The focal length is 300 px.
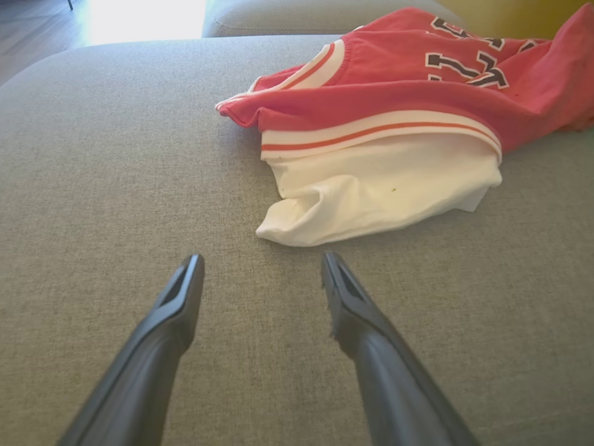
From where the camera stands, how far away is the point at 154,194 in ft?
0.584

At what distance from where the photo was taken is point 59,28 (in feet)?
5.009

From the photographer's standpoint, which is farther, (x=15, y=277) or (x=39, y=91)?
(x=39, y=91)

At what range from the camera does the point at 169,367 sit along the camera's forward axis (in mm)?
69

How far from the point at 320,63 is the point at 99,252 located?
18.8 cm

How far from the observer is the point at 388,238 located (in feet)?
0.584

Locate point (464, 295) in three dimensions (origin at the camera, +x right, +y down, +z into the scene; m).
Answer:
(0.087, 0.038, 0.165)

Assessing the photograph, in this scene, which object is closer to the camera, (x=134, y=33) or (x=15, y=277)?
(x=15, y=277)

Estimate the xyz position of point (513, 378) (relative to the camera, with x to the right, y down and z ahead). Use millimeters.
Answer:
(104, 75, 150)

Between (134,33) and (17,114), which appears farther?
(134,33)

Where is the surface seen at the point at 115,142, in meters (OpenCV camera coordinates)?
(-0.131, -0.059, 0.206)

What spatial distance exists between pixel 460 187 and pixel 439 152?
0.080 feet

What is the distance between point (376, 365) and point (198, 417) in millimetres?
92

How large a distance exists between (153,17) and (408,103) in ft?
7.031

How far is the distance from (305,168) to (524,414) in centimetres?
16.3

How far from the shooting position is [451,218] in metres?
0.192

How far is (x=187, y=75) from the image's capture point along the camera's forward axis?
0.284 metres

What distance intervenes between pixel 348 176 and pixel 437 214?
6.2 cm

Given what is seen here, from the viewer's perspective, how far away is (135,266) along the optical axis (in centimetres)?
14.9

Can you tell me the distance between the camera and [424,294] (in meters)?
0.162

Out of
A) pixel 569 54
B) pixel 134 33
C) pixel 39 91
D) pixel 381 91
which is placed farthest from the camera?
pixel 134 33

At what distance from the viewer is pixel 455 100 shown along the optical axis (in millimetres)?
187

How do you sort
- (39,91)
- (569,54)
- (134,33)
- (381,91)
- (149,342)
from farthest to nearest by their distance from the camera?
(134,33) → (39,91) → (569,54) → (381,91) → (149,342)
